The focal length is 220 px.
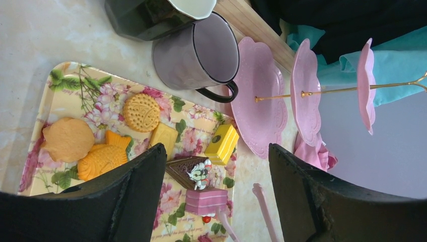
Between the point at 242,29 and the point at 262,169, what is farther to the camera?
the point at 262,169

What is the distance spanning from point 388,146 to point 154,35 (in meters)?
0.75

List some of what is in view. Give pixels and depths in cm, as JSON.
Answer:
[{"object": "flower-patterned tray", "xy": [75, 83], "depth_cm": 22.3}, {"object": "yellow block", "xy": [222, 143], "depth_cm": 35.1}, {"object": "pink cake slice", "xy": [205, 200], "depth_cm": 31.3}, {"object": "round biscuit", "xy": [142, 111], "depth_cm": 26.4}]

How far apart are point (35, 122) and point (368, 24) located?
0.63 meters

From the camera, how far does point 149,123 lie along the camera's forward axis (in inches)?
10.65

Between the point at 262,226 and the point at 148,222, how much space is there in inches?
17.40

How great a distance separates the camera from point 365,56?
315 millimetres

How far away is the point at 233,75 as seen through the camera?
0.29m

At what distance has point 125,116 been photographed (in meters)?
0.25

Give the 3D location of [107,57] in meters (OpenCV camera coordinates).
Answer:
(-0.128, -0.074, 0.251)

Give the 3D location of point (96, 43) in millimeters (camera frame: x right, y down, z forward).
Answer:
(-136, -88, 243)

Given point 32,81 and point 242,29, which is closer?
point 32,81

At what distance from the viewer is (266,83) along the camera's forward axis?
52.0 centimetres

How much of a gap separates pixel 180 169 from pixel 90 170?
3.78 inches

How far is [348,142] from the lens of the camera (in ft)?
2.41

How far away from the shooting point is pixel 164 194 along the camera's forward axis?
0.29 m

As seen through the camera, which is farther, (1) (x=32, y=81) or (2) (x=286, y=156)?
(1) (x=32, y=81)

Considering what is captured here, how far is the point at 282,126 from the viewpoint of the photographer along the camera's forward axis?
1.830 ft
